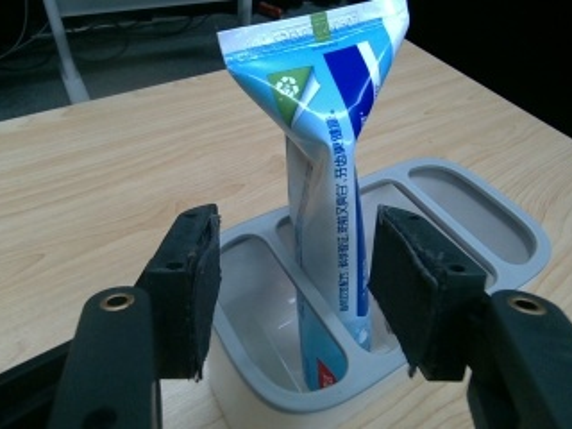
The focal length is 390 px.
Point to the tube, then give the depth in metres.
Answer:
(328,134), 0.108 metres

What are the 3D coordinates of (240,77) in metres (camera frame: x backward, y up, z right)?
(-0.105, 0.037, -0.013)

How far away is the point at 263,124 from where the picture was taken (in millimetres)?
396

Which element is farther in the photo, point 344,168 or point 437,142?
point 437,142

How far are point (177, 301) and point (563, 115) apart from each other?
0.833m

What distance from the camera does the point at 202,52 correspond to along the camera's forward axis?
1.734 metres

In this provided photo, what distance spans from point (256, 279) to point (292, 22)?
0.336 ft

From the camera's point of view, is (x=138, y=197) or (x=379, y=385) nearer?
(x=379, y=385)

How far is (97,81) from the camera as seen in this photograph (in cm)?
148.5

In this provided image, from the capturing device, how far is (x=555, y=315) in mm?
66

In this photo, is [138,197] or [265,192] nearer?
[138,197]

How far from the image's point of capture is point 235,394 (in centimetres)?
15.7

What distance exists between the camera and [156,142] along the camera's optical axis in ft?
1.172

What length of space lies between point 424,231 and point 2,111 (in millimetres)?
1634

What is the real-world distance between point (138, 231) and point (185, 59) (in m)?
1.586

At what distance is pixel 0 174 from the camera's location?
0.306m

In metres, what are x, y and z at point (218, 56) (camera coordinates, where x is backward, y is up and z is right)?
(-1.727, 0.712, -0.303)

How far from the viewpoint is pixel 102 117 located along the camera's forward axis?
37.1 centimetres
